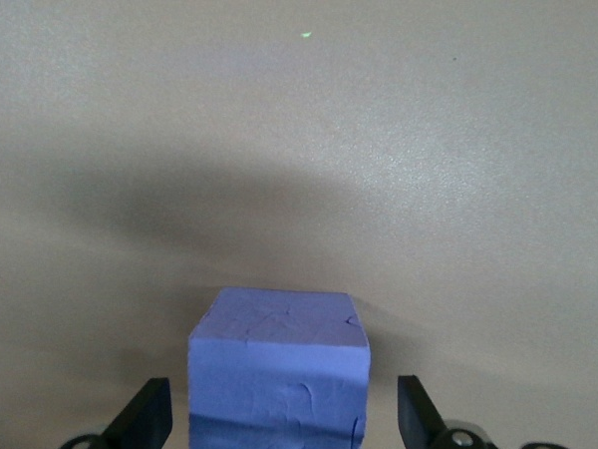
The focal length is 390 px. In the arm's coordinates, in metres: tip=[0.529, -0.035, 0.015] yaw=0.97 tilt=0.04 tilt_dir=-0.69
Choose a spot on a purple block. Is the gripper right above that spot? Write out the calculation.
Purple block: at (280, 358)
Where the gripper would land: (284, 381)
Error right in the image ≈ 0.002 m
Error up in the image ≈ 0.029 m
Image right, in the arm's axes = (cos(yaw), sin(yaw)) = (cos(0.97), sin(0.97)) = (0.565, 0.825)
Image up, in the arm's axes = (-sin(yaw), cos(yaw)) = (-0.825, 0.565)
Move = error right * image right + error up * image up = 0.002 * (0.565, 0.825) + 0.029 * (-0.825, 0.565) = (-0.023, 0.018) m
Goal = tip + move = (0.529, -0.035) + (-0.023, 0.018) = (0.506, -0.017) m
Length of the move = sqrt((-0.023)^2 + 0.018^2) = 0.029 m
Lined up (within 0.02 m)? 0.029 >= 0.02, so no
